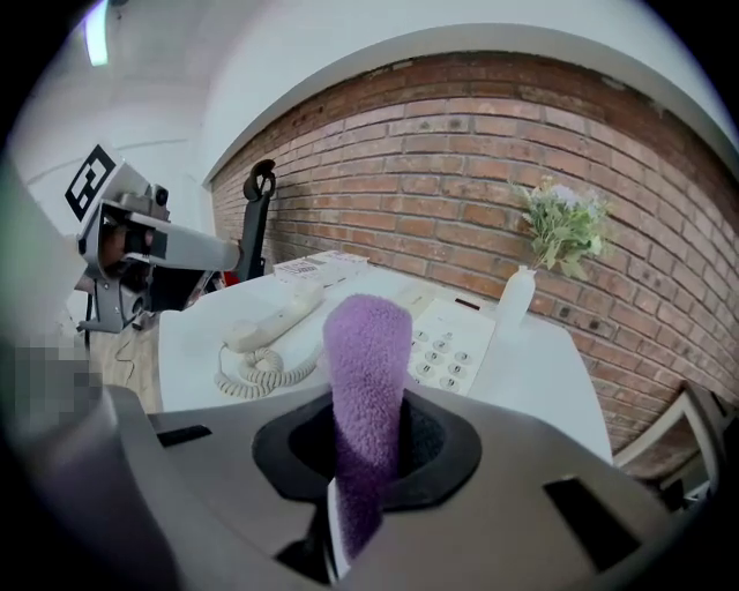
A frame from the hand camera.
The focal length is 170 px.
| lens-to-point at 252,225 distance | 64.7 cm |
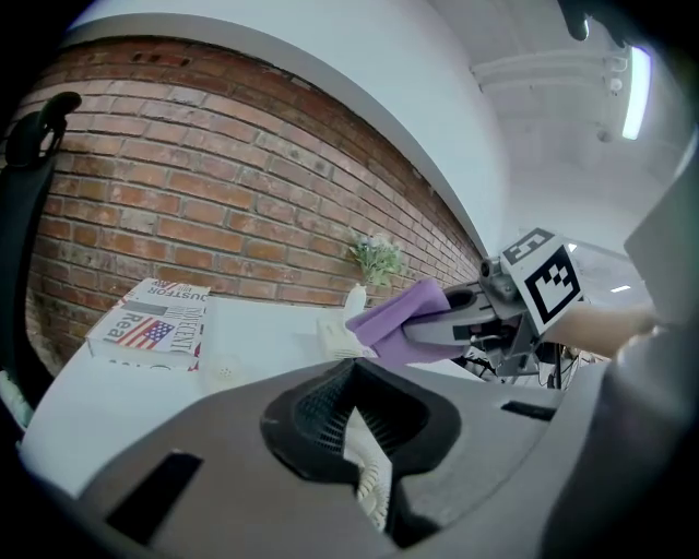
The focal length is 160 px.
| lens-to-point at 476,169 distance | 82.0 cm |
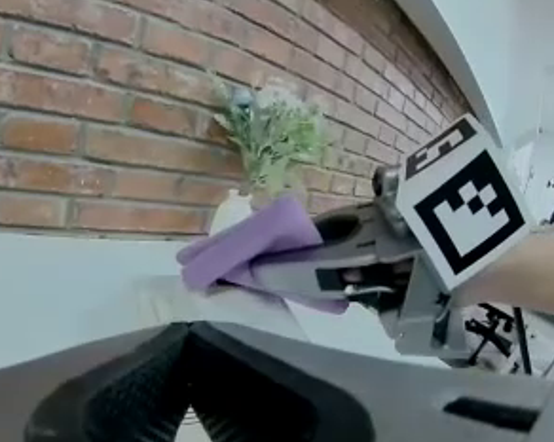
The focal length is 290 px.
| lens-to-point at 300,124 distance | 44.0 cm |
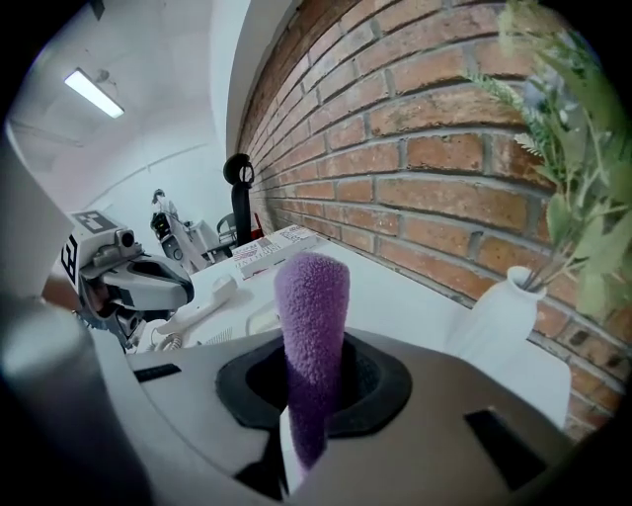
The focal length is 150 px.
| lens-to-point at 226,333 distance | 22.0 cm |
